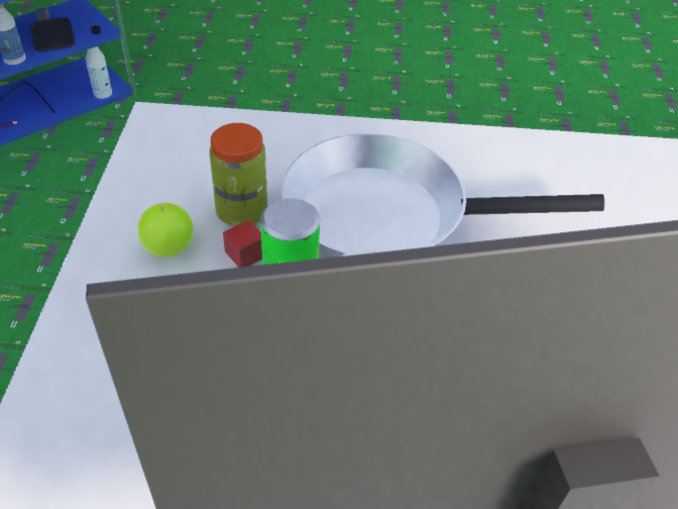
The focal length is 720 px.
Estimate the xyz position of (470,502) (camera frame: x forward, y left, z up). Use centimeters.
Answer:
(48.3, -8.7, -16.4)

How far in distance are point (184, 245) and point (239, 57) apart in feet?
5.338

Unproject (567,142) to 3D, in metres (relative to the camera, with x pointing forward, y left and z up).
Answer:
(1.102, -0.342, 0.167)

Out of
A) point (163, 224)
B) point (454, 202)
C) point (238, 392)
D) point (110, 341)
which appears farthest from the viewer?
point (454, 202)

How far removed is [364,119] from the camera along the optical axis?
112.2cm

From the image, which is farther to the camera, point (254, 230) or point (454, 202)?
point (454, 202)

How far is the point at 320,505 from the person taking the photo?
446mm

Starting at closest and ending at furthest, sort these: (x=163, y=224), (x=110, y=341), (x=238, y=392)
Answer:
(x=110, y=341) → (x=238, y=392) → (x=163, y=224)

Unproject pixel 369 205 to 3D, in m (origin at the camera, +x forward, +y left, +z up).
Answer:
(0.985, -0.042, 0.067)

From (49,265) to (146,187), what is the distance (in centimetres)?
85.2

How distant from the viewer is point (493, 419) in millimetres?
403

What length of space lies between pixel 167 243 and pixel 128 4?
2.014 metres

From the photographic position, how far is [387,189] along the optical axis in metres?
1.009

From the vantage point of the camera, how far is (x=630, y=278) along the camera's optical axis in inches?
12.86

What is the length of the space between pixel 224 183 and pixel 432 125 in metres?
0.380

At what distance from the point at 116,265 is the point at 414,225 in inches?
15.32

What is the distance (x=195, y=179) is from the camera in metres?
1.012

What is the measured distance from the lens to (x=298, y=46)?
242.9 cm

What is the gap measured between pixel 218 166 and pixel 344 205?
0.192 m

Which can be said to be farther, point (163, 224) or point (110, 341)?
point (163, 224)

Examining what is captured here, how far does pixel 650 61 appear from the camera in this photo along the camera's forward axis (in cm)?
244.2

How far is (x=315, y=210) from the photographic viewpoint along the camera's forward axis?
0.803 metres

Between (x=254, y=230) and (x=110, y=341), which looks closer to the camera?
(x=110, y=341)
